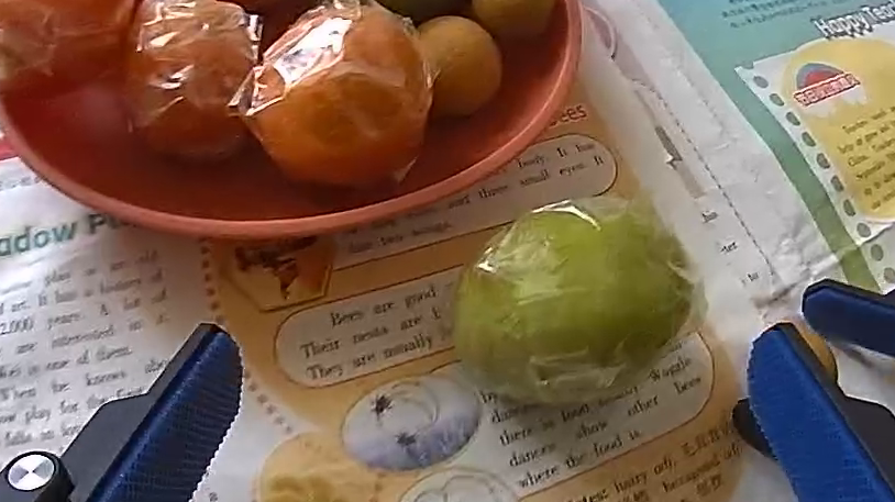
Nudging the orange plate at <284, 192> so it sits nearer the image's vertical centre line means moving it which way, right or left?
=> Right.
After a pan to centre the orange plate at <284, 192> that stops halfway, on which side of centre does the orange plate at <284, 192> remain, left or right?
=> Left.
